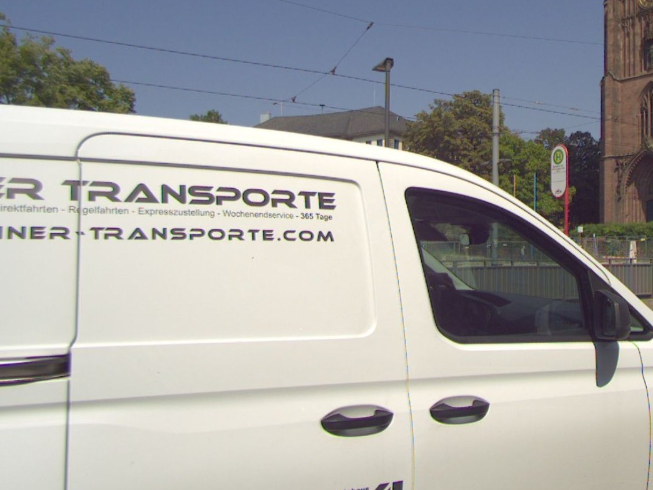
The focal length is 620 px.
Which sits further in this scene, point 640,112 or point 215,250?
point 640,112

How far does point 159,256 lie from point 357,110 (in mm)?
777

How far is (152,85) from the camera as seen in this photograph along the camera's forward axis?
1.83 m

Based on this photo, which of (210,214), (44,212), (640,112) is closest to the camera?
(44,212)

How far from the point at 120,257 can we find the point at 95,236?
3.2 inches

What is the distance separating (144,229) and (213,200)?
0.68 ft

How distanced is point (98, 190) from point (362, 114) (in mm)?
808

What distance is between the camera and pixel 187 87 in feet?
6.04

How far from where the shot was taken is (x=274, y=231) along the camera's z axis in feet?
5.97

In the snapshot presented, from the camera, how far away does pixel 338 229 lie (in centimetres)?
201

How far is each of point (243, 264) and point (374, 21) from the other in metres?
0.87

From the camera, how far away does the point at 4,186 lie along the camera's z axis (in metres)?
1.69

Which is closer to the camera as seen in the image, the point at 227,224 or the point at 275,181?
the point at 227,224

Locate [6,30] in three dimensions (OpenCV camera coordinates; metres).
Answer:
(-0.80, -0.52, 1.71)

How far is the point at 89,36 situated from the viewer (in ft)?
5.62

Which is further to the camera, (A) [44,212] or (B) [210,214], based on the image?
(B) [210,214]

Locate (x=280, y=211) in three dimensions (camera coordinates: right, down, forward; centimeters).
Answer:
(-13, -10, 188)

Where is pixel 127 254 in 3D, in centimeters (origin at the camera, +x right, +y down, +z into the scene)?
(-50, 2, 167)

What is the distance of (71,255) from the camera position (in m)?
1.64

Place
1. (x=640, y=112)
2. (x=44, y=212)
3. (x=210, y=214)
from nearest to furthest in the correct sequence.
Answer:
(x=44, y=212), (x=210, y=214), (x=640, y=112)

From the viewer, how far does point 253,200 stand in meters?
1.88

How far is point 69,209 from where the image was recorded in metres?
1.68

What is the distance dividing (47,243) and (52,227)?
40 millimetres
